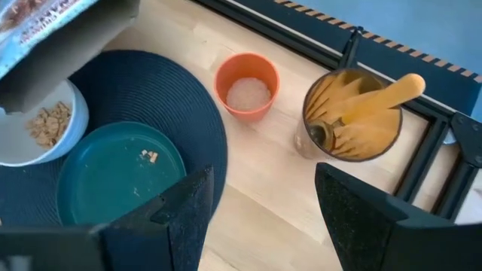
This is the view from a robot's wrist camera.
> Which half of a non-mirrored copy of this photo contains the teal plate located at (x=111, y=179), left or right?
left
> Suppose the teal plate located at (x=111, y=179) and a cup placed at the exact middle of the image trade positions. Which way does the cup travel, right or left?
left
